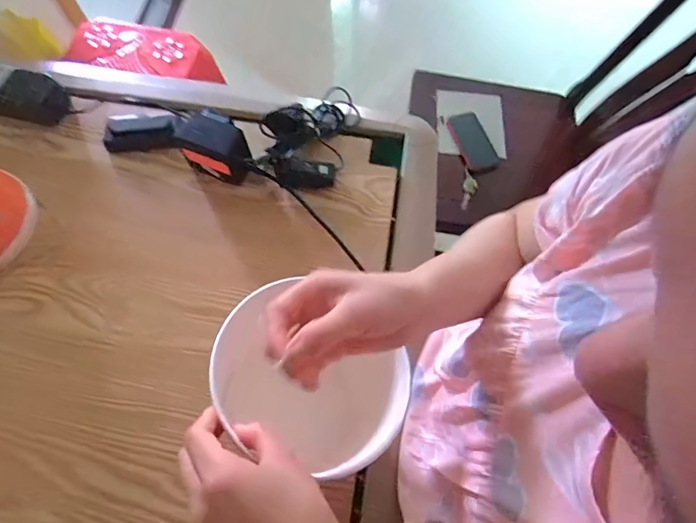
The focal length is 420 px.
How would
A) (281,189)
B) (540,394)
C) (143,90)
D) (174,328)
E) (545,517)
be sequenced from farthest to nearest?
(143,90) > (281,189) > (174,328) > (540,394) > (545,517)

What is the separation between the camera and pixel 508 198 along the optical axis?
978 mm

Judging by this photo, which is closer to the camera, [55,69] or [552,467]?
[552,467]

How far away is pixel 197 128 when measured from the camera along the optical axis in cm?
53.1

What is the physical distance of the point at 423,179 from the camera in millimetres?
610

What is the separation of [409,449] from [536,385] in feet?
0.64

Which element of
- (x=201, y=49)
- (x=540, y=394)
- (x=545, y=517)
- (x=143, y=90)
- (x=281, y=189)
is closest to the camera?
(x=545, y=517)

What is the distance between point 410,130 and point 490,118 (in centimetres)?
50.4

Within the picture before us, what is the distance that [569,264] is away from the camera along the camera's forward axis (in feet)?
1.03

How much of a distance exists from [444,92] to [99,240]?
2.766 ft

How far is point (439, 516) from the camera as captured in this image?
36.0 cm

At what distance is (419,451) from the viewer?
444 mm

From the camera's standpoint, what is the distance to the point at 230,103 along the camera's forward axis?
63.4 cm

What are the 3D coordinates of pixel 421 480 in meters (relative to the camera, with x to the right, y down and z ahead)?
(0.072, 0.215, 0.416)

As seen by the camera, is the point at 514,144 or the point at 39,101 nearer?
the point at 39,101

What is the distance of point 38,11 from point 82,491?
1.20 metres

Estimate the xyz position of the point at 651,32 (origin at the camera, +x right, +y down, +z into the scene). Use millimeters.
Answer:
(637, -480, 891)

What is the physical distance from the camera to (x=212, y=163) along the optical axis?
537 millimetres

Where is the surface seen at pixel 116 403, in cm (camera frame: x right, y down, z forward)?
(-25.4, 15.6, 46.5)

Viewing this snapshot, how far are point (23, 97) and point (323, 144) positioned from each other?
1.364ft

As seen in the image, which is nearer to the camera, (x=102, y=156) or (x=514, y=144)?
(x=102, y=156)

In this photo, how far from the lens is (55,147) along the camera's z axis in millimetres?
587

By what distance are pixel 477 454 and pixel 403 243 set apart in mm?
286
